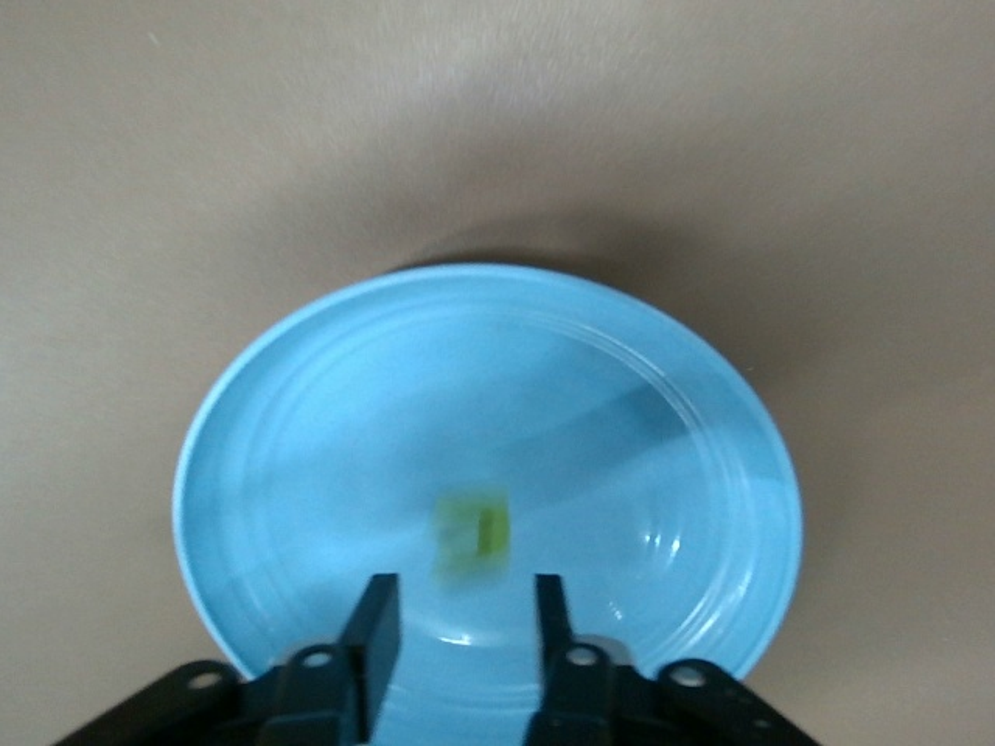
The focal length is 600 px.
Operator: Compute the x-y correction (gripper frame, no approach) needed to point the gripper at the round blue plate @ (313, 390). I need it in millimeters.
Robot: left 49; up 56
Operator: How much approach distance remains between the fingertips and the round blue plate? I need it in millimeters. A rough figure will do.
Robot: 30
